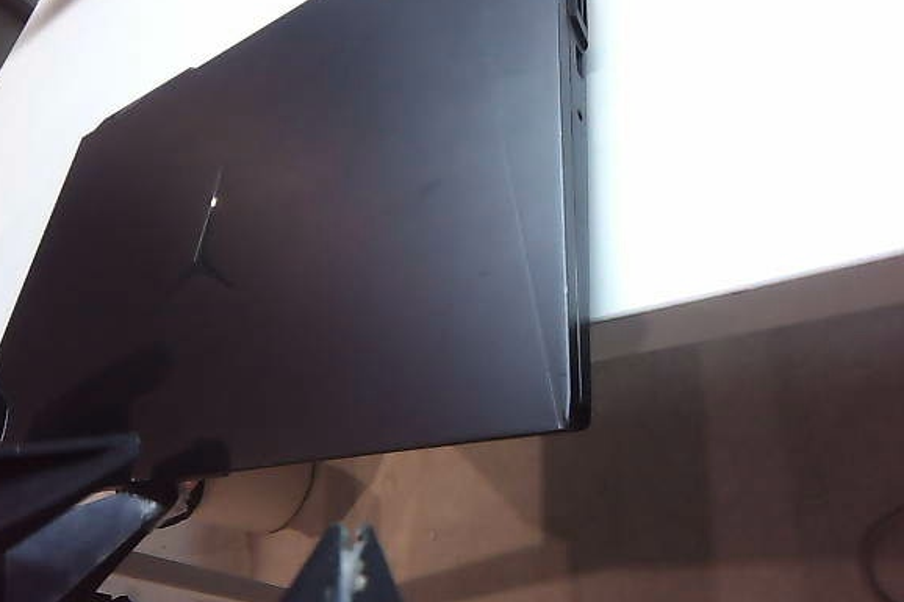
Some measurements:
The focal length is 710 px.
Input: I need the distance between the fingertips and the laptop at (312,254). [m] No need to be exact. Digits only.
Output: 0.18
